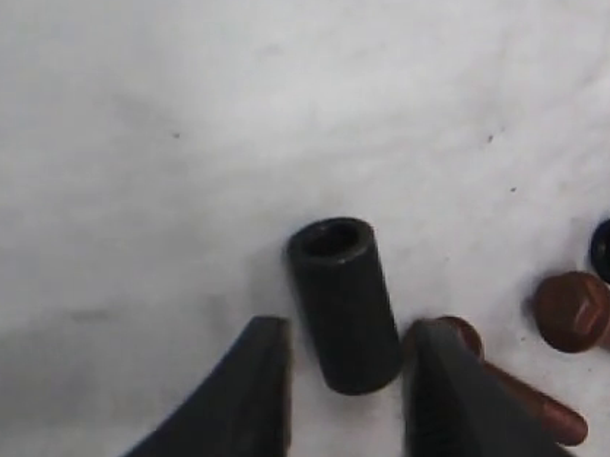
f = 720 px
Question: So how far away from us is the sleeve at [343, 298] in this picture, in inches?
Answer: 5.4

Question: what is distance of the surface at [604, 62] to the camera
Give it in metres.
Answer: 0.163

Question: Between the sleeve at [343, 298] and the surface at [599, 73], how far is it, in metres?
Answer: 0.083

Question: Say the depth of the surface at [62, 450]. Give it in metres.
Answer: 0.144

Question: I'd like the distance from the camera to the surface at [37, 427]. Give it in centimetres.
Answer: 14.1

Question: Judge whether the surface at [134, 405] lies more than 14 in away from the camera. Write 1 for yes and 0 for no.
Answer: 0

